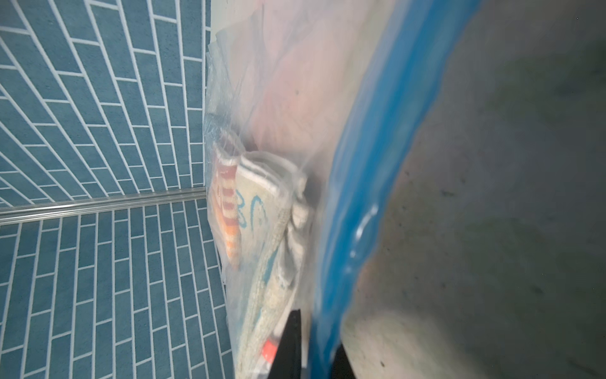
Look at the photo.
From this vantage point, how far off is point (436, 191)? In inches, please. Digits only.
3.0
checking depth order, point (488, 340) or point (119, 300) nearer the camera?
point (488, 340)
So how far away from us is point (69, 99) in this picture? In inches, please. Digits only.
17.5
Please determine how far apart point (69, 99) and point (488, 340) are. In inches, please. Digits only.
27.8
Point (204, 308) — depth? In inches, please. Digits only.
26.4
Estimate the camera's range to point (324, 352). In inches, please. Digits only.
2.8
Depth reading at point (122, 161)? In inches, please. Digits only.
24.9
